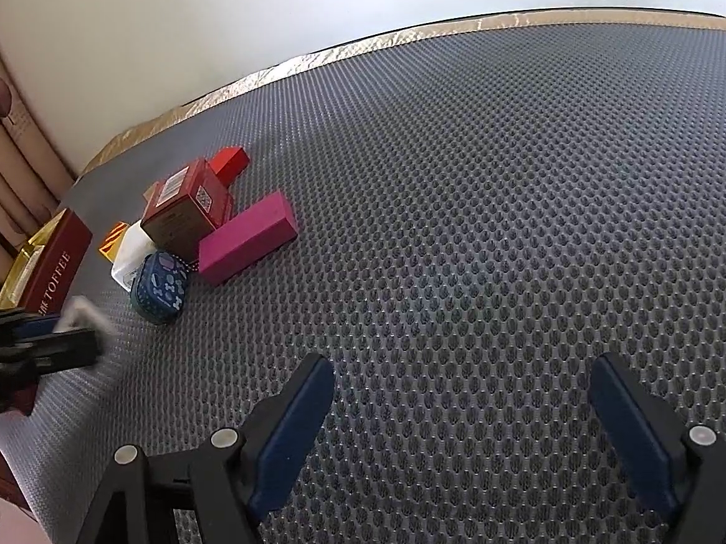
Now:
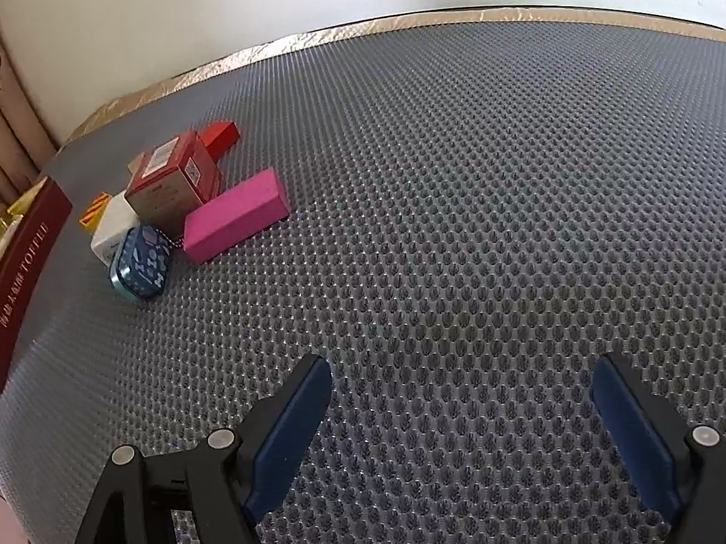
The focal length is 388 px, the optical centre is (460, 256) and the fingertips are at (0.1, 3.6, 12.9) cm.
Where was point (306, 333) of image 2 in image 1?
[314, 348]
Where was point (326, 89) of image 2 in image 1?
[330, 110]
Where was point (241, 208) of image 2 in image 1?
[252, 231]
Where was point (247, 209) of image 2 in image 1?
[257, 231]
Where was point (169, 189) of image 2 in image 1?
[182, 216]
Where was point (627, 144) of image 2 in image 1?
[624, 143]
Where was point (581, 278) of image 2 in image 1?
[577, 282]
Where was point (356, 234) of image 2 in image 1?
[360, 250]
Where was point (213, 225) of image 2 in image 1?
[225, 248]
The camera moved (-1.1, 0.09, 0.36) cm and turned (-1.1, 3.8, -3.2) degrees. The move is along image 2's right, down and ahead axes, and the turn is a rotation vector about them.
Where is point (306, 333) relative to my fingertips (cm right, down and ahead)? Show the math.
In image 1: (314, 348)
Lens distortion: small
Corrected for the turn = (314, 348) rotated by (1.1, -3.8, 3.2) degrees = (280, 333)
Disparity in x = 280 - 306 = -26 px
Pixels from centre = 280 - 460 = -180 px
Depth = (focal length * move right - pixels from centre * move ahead) / disparity = (388 * (-1.1) - (-180) * 0.36) / (-26) = (-426.8 - (-64.8)) / (-26) = -362 / (-26) = 13.9 cm
Right of the camera: about -5.9 cm
Down from the camera: about 3.0 cm
From the fingertips = (right, down, depth) - fingertips = (-5.9, 3.0, 13.9) - (0.1, 3.6, 12.9) = (-6.0, -0.6, 1.0) cm
Between the fingers? no
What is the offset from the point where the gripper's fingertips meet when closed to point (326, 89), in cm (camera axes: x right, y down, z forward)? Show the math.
In image 1: (330, 110)
Lens distortion: too large to triangulate
Depth by eye: about 26.2 cm
Right of the camera: about -10.2 cm
Down from the camera: about -12.7 cm
From the fingertips = (right, down, depth) - fingertips = (-10.2, -12.7, 26.2) - (0.1, 3.6, 12.9) = (-10.3, -16.3, 13.3) cm
Between the fingers? no
